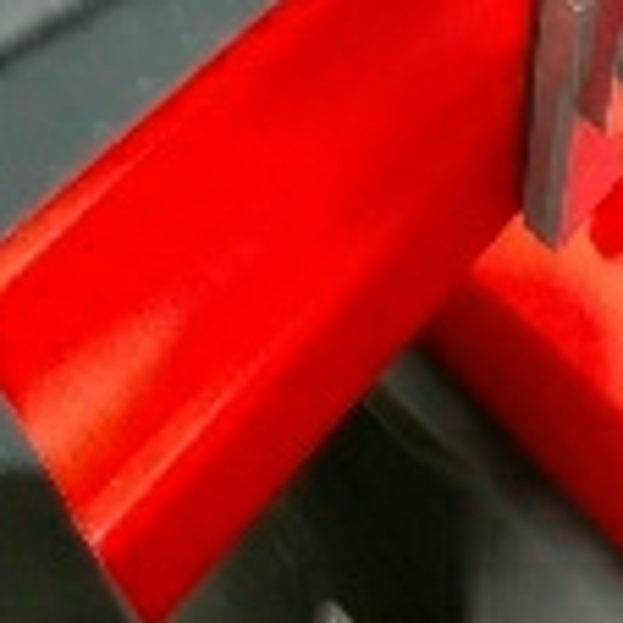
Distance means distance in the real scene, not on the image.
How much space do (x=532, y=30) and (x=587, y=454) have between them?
136 mm

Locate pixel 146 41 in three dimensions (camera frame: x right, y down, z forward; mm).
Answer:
(-75, -94, 407)

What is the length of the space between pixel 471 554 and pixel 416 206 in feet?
0.504

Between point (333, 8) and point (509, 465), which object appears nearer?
point (333, 8)

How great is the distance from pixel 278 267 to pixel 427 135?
1.19 inches

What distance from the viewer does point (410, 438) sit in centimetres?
21.6

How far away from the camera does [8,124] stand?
389mm

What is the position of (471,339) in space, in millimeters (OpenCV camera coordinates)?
(52, 7, 277)

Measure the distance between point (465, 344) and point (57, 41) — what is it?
236 mm

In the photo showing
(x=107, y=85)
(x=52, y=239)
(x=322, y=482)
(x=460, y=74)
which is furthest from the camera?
(x=107, y=85)

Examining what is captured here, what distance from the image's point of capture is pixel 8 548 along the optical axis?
0.258 m

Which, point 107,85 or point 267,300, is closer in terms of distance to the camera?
point 267,300

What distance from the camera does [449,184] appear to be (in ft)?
0.457

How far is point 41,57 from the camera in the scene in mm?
408

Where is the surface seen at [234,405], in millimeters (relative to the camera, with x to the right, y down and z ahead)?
(-10, 10, 122)

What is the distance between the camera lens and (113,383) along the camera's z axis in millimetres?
116

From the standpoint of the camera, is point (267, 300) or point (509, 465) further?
point (509, 465)

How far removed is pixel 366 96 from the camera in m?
0.132

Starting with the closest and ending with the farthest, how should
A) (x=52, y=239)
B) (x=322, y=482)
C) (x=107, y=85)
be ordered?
(x=52, y=239) → (x=322, y=482) → (x=107, y=85)

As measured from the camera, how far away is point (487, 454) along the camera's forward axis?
28.3 cm

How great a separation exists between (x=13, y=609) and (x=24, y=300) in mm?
151

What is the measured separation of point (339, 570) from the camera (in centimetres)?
26.4

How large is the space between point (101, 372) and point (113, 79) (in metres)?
0.299
